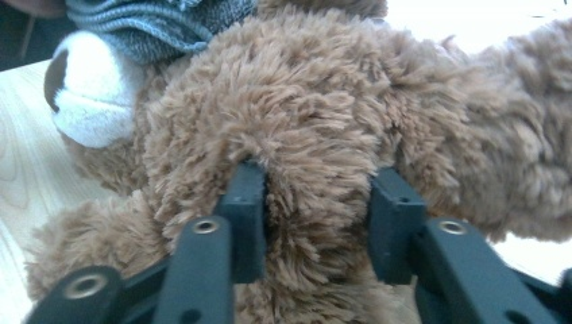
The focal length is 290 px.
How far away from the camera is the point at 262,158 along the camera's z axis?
0.084 m

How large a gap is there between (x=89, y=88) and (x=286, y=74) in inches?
4.95

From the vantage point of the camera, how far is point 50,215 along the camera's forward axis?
194mm

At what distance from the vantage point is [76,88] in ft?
0.511

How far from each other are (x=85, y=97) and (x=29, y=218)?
10.2 cm

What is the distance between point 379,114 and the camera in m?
0.088

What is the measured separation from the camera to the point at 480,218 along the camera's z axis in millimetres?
93

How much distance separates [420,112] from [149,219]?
0.319 feet

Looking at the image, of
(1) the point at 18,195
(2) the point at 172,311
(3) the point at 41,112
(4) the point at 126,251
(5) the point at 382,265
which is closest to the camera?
(2) the point at 172,311

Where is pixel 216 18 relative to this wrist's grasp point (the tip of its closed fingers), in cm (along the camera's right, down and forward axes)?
(-4.5, -8.1, 3.9)

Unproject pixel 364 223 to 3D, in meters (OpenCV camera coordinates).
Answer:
(0.023, 0.018, 0.083)

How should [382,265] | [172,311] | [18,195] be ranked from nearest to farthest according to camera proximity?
[172,311] → [382,265] → [18,195]

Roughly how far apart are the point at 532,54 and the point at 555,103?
0.017m

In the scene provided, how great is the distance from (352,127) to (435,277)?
0.044 metres

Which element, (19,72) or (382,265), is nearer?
(382,265)

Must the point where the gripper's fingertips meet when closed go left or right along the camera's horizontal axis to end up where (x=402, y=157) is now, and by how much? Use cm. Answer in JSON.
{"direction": "right", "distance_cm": 2.7}

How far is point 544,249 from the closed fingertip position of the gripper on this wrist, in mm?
159

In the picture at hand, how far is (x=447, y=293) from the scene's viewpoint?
2.23 inches

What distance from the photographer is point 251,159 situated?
0.286ft

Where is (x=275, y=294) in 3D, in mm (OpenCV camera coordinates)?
(-3, 38, 83)

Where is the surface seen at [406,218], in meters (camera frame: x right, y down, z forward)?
(0.029, 0.014, 0.071)

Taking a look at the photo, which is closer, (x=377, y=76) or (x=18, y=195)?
(x=377, y=76)

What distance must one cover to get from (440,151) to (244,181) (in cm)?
5.9

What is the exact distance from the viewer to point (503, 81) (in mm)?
91

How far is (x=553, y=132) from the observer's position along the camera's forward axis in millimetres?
86

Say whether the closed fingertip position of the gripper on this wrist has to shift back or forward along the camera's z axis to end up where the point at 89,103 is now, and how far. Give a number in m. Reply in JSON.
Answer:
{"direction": "forward", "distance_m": 0.044}

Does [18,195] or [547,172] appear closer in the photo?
[547,172]
